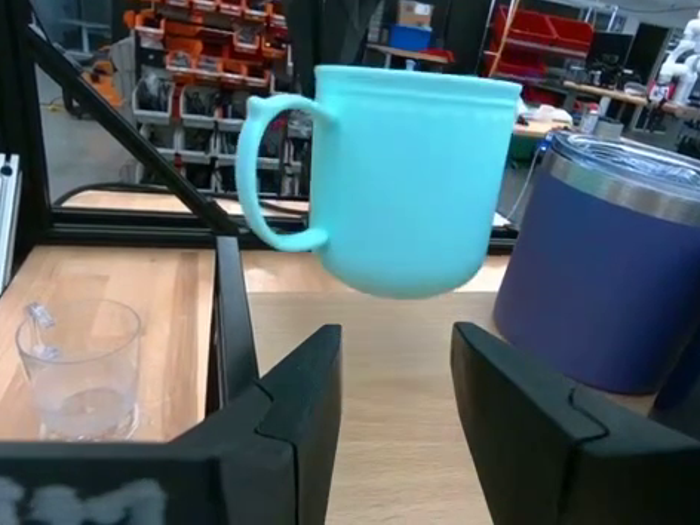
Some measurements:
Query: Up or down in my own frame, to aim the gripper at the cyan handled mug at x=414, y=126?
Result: Up
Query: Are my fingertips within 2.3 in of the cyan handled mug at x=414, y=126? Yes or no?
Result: No
